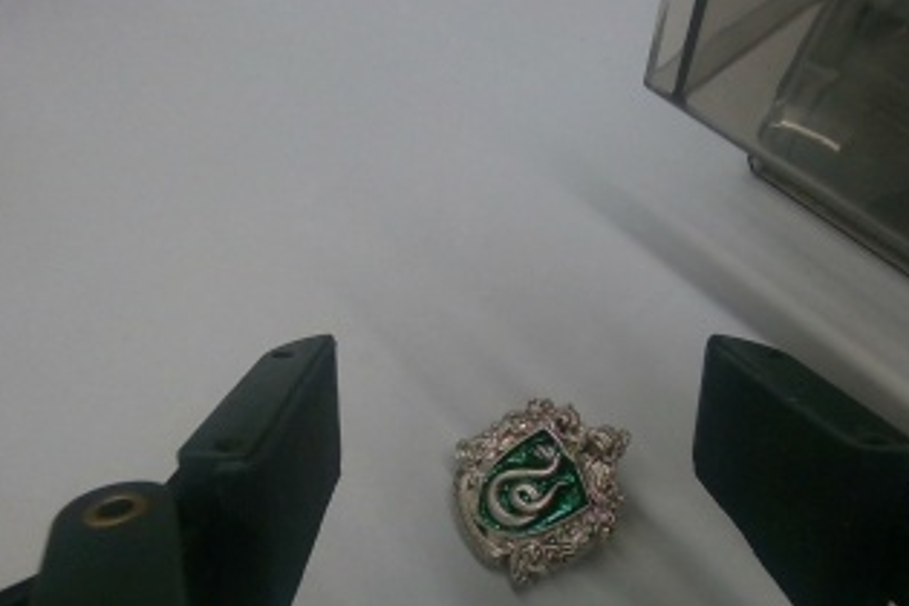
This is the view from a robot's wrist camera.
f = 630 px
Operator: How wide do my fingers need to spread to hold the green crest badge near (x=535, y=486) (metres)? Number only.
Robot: 0.039
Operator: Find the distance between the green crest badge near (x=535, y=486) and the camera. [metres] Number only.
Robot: 0.129
